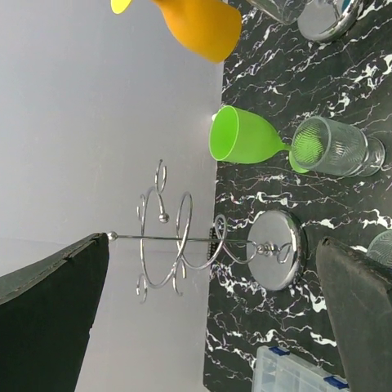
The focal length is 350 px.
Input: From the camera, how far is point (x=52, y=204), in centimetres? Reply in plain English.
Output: Point (x=52, y=204) has a depth from the camera of 70.5 centimetres.
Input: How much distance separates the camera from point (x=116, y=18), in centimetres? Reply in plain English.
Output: The depth of point (x=116, y=18) is 78.3 centimetres.
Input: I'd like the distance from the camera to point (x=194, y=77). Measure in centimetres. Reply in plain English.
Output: Measured from the camera, point (x=194, y=77) is 86.4 centimetres away.
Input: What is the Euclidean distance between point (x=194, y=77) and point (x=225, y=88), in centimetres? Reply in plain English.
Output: The estimated distance from point (x=225, y=88) to point (x=194, y=77) is 8.2 centimetres.
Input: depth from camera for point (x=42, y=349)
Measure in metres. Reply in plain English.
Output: Relative to the camera, point (x=42, y=349) sits at a depth of 0.096 metres.
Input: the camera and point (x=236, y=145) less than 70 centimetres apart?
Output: Yes
